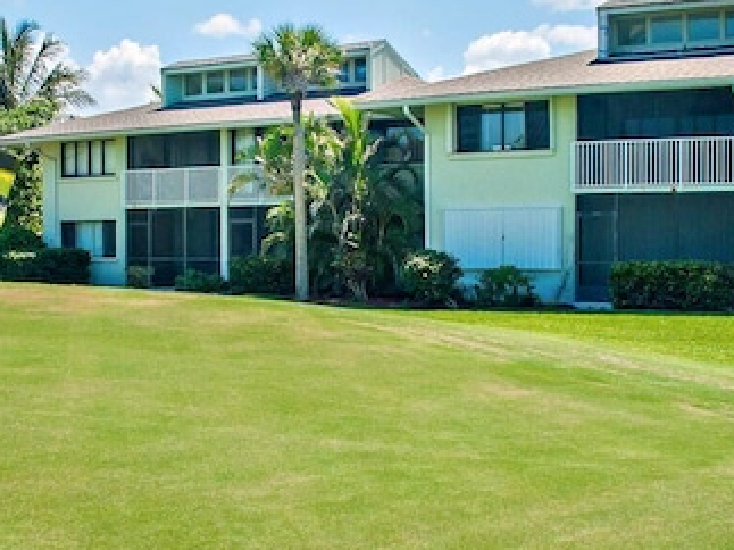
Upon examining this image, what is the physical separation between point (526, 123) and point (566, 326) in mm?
9139

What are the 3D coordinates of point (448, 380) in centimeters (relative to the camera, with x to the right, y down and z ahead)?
(94, 123, 1308)

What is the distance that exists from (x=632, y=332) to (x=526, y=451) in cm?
1256

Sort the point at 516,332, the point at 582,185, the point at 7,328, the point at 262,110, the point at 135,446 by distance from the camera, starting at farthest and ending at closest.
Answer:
the point at 262,110, the point at 582,185, the point at 516,332, the point at 7,328, the point at 135,446

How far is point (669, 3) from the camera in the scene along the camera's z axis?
103 ft

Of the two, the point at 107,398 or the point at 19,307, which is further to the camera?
the point at 19,307

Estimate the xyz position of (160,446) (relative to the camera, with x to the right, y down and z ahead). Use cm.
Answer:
(-172, 143, 924)

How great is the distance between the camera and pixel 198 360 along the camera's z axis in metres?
13.8

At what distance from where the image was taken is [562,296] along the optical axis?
95.4 feet

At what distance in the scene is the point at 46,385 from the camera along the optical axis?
39.4 feet

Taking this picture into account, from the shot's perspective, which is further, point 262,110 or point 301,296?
point 262,110

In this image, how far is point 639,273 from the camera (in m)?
26.8

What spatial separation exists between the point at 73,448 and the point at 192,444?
38.3 inches

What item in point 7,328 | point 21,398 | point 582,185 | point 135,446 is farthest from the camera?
point 582,185

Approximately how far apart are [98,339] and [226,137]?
21.2 meters

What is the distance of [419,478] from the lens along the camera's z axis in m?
8.48

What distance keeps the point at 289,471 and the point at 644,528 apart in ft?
8.76

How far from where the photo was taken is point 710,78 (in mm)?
26896

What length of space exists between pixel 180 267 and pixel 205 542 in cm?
3025

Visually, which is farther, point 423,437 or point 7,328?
point 7,328

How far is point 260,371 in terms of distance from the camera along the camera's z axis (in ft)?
43.0

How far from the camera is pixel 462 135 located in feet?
101

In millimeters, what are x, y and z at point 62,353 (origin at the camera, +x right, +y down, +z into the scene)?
(-3857, 993, 14019)
